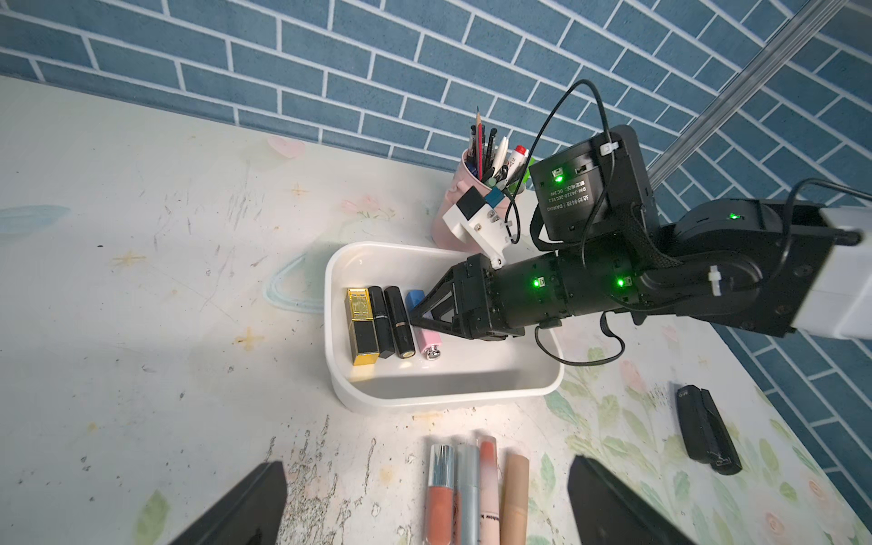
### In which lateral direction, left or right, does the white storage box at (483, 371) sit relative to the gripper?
Right!

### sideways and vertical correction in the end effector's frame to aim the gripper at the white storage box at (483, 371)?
Move 2.6 inches to the right and 6.0 inches down.

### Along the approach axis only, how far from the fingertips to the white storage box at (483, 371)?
The white storage box at (483, 371): 8.6 inches.

